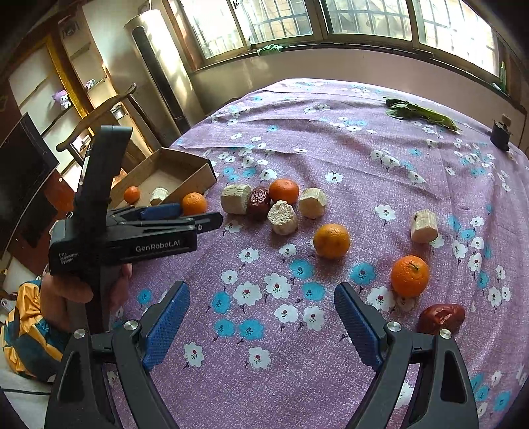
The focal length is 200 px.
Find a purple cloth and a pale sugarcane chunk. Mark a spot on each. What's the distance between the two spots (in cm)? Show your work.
Purple cloth: pixel (243, 362), depth ≈ 14.4 cm
Pale sugarcane chunk: pixel (313, 201), depth ≈ 20.1 cm
Offset across the image ≈ 15.6 cm
Depth offset = 20.1 - 14.4 = 5.7 cm
Distance = √(offset across the image² + depth offset²) = √(15.6² + 5.7²) = 16.6 cm
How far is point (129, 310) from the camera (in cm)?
20.4
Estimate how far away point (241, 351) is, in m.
0.151
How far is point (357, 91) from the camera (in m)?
0.432
